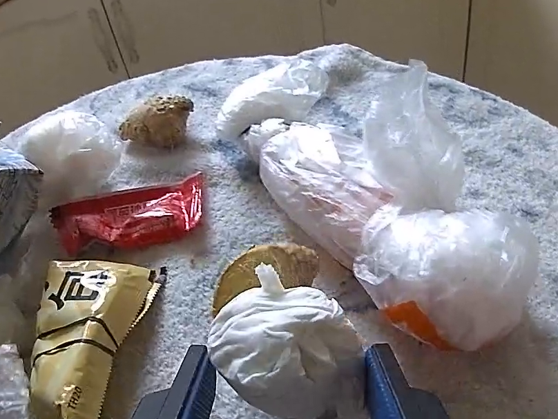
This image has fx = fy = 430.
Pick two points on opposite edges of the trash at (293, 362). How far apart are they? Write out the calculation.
Physical size ≈ 3.5 cm
Opposite edges: (268, 413), (327, 296)
Apparent size = √((327 - 268)² + (413 - 296)²) = 131 px
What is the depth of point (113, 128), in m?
0.25
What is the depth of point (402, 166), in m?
0.13
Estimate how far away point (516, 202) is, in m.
0.16
